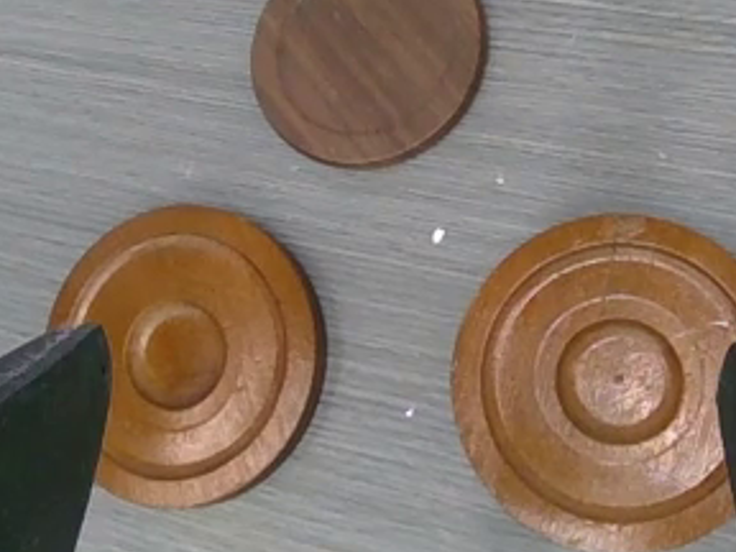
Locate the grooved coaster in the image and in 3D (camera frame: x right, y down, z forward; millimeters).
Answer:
(617, 382), at (81, 34, 357)

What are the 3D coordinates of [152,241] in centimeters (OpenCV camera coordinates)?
(-7.9, -1.3, 41.3)

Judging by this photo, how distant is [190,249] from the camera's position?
40.8cm

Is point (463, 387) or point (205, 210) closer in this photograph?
point (463, 387)

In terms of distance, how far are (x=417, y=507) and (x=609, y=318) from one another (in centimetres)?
9.2

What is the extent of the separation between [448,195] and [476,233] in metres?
0.02

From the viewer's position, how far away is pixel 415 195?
39.5 cm

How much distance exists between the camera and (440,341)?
1.260 ft

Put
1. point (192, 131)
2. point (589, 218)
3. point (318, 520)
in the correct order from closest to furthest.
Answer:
point (589, 218), point (318, 520), point (192, 131)

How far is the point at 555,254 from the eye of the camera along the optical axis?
0.36m

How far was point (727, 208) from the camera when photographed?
359 mm

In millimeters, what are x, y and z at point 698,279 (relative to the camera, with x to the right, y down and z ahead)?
(106, 1, 348)

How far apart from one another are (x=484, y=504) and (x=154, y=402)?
0.13 meters

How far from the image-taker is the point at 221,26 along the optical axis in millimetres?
430

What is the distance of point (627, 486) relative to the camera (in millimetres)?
348

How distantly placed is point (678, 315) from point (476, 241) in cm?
7.5

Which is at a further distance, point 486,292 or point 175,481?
point 175,481

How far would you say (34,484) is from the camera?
0.417ft
